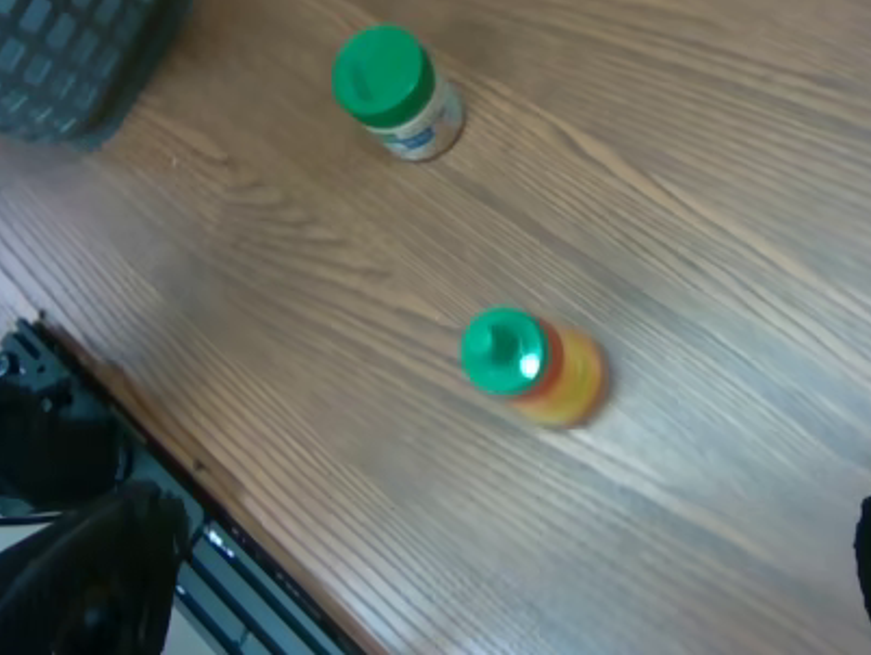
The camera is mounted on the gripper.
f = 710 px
Prompt: Compared with the jaws, is the green cap located at (x=382, y=70) on the left or the right?
Response: Left

Prompt: Determine if the end effector, advanced 30 centimetres along its pointing direction, would still be short of the green cap located at (x=382, y=70). (Y/N)
Response: Y

